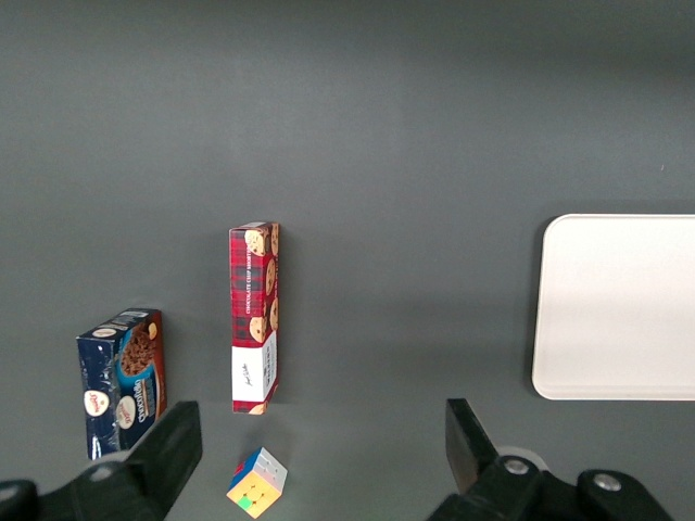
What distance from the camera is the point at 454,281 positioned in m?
0.582

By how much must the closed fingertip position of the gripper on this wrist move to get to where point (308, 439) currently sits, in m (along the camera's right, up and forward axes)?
(-0.050, -0.205, 0.461)

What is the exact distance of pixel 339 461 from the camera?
0.630m

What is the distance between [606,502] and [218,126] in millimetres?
563

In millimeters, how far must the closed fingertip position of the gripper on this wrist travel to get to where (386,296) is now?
427

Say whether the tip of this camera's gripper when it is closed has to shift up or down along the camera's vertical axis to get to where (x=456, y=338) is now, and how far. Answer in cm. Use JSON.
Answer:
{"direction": "down", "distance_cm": 5.0}

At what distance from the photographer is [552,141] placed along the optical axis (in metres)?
0.550

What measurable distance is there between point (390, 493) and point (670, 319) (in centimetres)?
47.7

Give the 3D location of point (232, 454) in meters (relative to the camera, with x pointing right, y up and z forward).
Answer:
(-0.177, -0.282, 0.629)

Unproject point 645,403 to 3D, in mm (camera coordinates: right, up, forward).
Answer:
(431, -200, 612)

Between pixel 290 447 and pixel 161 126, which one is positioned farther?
pixel 290 447

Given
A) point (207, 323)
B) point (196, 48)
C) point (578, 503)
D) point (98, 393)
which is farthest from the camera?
point (207, 323)

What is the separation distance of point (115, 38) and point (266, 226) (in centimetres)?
30.9

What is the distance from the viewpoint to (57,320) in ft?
1.947

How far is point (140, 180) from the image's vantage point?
1.839 feet

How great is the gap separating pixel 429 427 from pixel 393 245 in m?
0.275

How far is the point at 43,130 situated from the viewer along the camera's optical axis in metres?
0.550

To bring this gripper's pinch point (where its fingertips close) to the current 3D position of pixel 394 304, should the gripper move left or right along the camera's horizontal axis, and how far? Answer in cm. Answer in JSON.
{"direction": "right", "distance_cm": 7.4}

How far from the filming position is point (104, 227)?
571 millimetres

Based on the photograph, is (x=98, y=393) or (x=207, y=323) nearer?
(x=98, y=393)

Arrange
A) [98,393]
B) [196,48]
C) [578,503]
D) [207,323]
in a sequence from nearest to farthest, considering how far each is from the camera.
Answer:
[578,503] → [98,393] → [196,48] → [207,323]

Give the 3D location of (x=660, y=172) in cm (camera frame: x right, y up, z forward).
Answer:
(41.2, 12.5, 55.5)

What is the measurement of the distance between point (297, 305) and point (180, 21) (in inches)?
15.54

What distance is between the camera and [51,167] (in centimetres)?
55.8

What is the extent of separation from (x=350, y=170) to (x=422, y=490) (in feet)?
1.597

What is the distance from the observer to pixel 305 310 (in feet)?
1.936

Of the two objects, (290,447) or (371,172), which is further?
(290,447)
